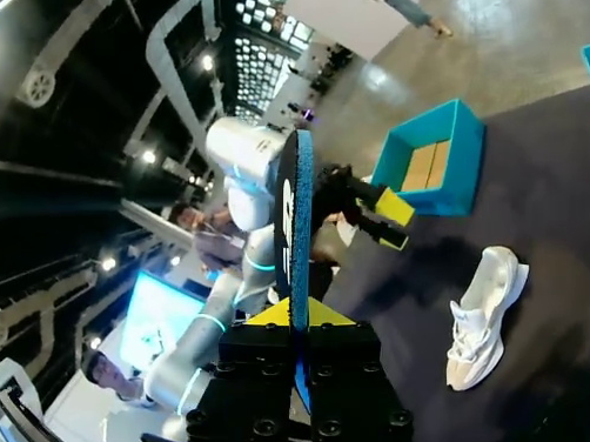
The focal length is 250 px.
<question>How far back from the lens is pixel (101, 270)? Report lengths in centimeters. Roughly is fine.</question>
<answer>Roughly 568cm.</answer>
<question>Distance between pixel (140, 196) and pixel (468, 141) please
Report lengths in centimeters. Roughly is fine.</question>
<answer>Roughly 822cm.</answer>
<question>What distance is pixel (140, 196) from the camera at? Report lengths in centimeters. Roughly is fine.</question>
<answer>Roughly 673cm.</answer>
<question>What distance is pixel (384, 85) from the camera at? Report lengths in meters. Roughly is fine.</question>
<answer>Roughly 3.84m.</answer>
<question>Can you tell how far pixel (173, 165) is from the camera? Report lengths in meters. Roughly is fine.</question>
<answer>Roughly 7.09m.</answer>
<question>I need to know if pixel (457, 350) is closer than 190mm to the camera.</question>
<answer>No.</answer>
